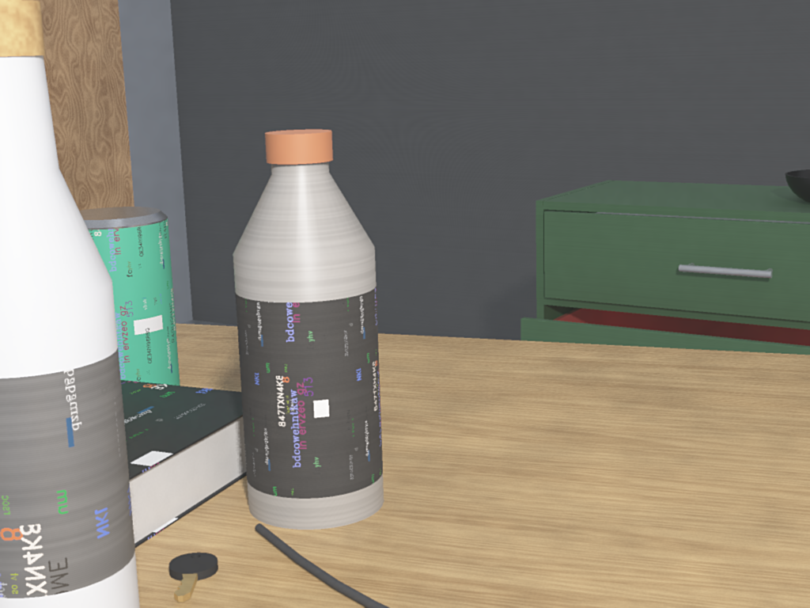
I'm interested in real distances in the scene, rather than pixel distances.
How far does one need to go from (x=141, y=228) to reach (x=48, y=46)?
15.9cm

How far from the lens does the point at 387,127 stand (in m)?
4.329

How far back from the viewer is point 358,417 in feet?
1.757

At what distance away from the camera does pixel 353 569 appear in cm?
49.4

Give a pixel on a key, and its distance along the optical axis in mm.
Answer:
[191,571], 488 mm

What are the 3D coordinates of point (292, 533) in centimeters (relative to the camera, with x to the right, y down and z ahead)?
(-5.1, 10.4, 53.4)

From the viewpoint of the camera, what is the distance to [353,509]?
1.777ft

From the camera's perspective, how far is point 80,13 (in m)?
0.798

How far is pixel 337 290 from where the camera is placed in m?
0.518

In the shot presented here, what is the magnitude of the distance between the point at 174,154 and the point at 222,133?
251 millimetres

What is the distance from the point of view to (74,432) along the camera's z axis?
1.259 ft

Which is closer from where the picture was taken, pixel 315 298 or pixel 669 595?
pixel 669 595

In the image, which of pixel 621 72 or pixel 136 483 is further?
pixel 621 72

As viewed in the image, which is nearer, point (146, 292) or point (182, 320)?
point (146, 292)

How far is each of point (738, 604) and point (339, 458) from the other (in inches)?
7.19

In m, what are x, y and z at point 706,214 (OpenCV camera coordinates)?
(0.476, -0.142, 1.859)

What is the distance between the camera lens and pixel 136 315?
688 millimetres

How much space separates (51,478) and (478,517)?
0.225 m
